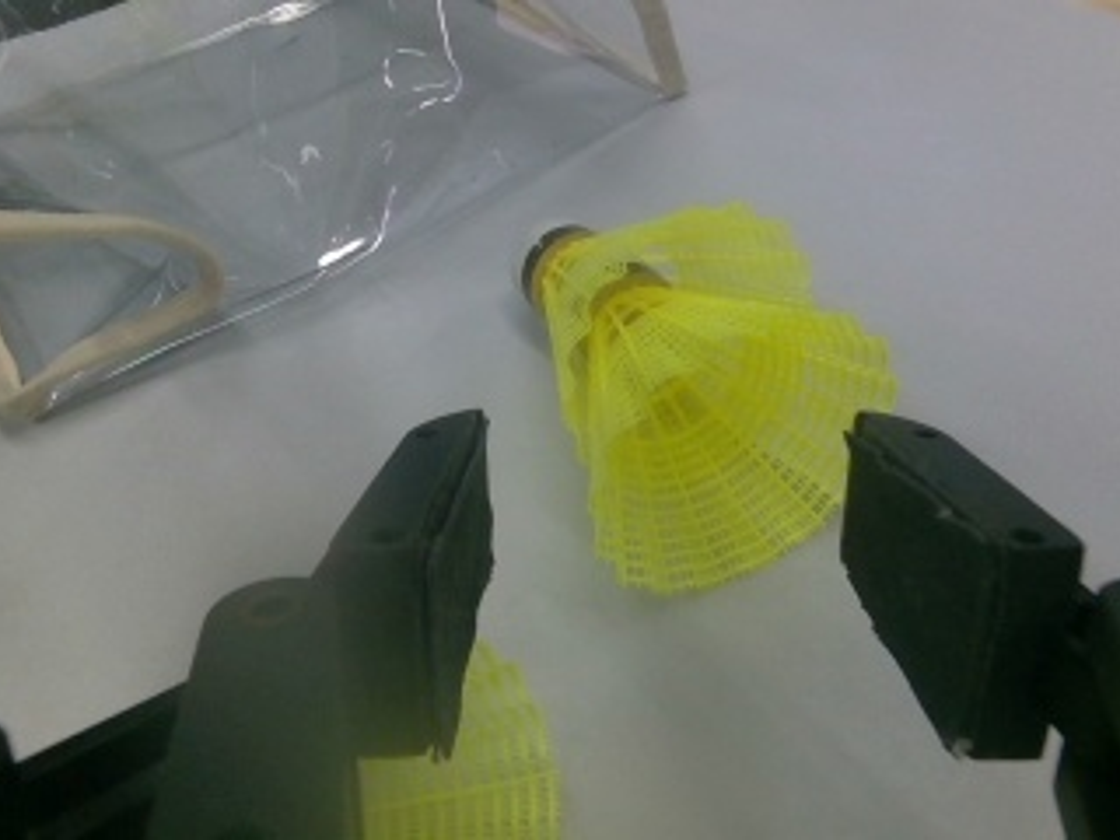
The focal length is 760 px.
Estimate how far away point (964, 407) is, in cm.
18.6
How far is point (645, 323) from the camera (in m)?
0.152
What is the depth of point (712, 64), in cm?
29.9
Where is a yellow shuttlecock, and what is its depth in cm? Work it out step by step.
Position in the image: (719, 376)
Edges: (675, 216), (772, 556)
Apparent span = √((772 − 675)² + (556 − 216)²) = 354 px
Real span ≈ 7.8 cm
Distance from the camera = focal length × real span ÷ apparent span = 760 × 7.8 ÷ 354 = 16.7 cm
